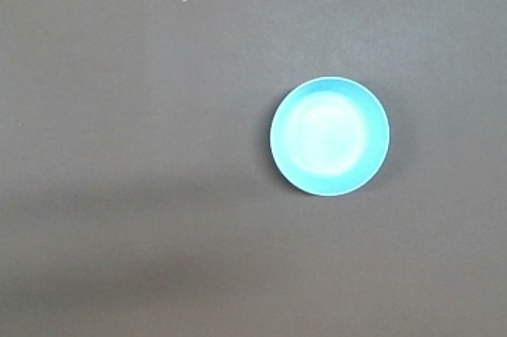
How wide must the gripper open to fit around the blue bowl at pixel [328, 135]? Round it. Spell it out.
twelve centimetres
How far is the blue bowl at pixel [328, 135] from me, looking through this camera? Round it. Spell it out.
fifty-eight centimetres
